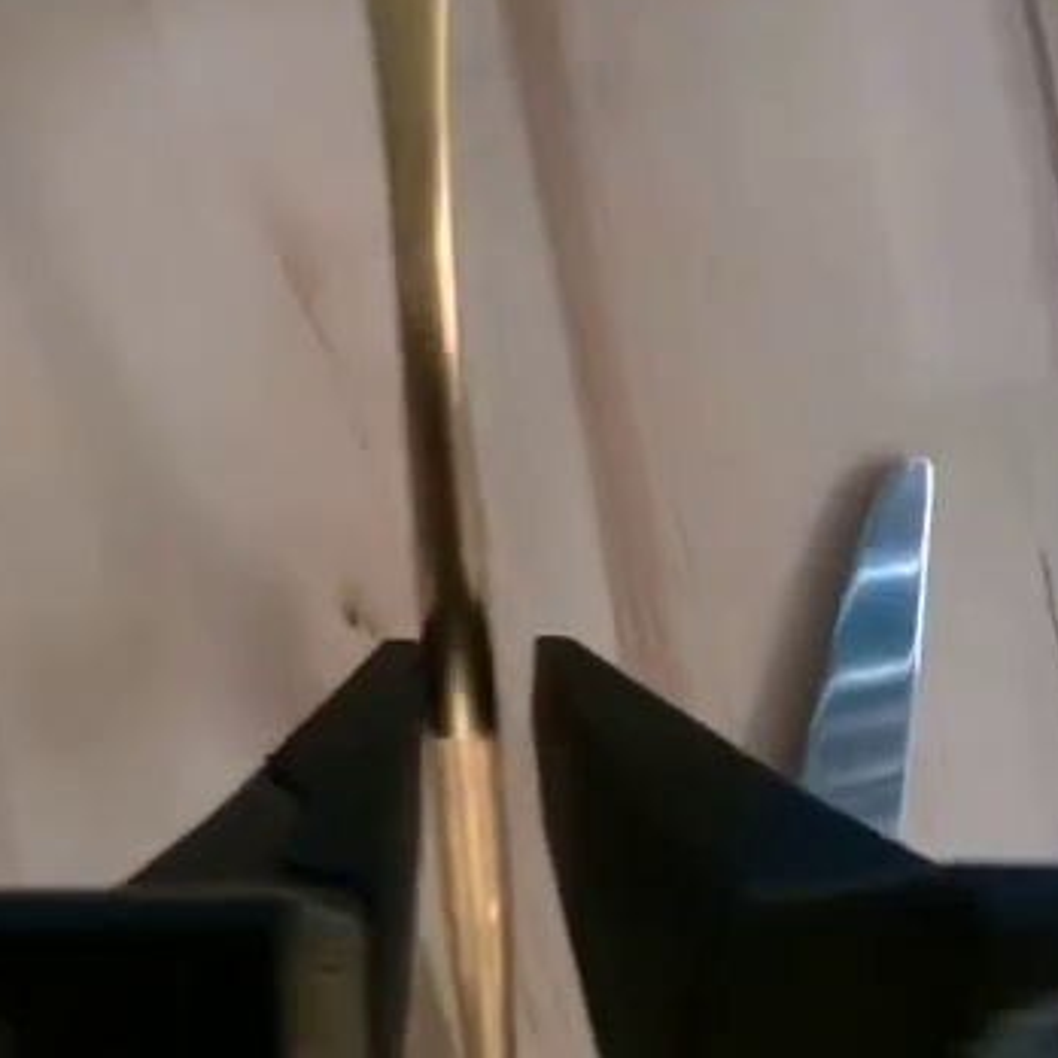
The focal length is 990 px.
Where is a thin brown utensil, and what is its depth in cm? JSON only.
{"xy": [433, 421], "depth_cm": 12.9}
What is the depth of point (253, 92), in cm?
12.7
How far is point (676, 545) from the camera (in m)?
0.13
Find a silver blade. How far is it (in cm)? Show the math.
Pixel: (871, 649)
Edge pixels: (830, 639), (921, 649)
Apparent span = sqrt((921 - 830)^2 + (649 - 639)^2) = 92 px
True span: about 1.2 cm
Depth = focal length * true span / apparent span = 990 * 1.2 / 92 = 12.9 cm
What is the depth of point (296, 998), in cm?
3.6
